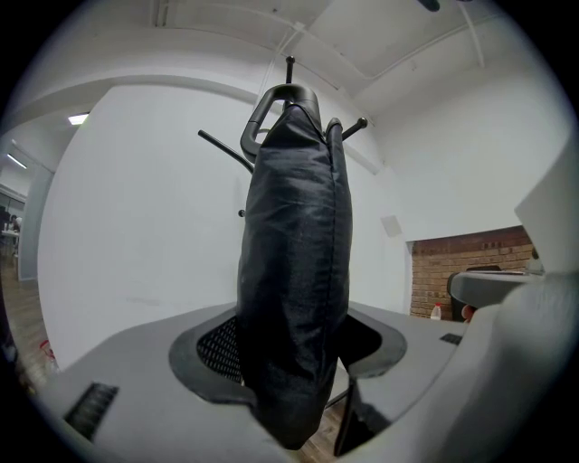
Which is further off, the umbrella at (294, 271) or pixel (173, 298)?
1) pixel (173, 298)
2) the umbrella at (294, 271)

1)

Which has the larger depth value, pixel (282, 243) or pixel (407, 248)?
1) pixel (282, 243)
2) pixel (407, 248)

2)

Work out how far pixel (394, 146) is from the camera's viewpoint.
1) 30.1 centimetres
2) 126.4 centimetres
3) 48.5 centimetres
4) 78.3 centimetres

2)

